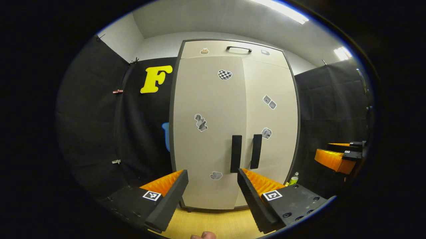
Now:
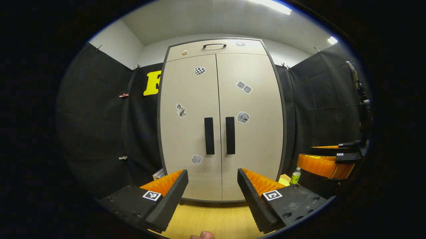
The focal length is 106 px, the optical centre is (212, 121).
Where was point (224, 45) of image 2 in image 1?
[249, 50]
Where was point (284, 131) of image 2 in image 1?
[297, 145]
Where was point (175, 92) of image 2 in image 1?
[194, 98]
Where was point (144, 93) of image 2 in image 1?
[141, 91]
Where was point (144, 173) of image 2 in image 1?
[139, 177]
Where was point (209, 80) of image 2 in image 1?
[236, 89]
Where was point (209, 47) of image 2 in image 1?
[233, 50]
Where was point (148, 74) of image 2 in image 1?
[147, 69]
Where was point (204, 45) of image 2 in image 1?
[228, 47]
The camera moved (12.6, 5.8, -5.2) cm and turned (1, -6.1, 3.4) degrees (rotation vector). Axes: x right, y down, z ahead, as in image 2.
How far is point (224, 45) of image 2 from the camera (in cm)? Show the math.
Match in image 1: (249, 50)
Lens distortion: too large to triangulate
Depth by eye ≈ 39.9 cm
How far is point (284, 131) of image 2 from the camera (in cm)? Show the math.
Match in image 1: (297, 145)
Lens distortion: too large to triangulate
Depth by eye ≈ 36.0 cm
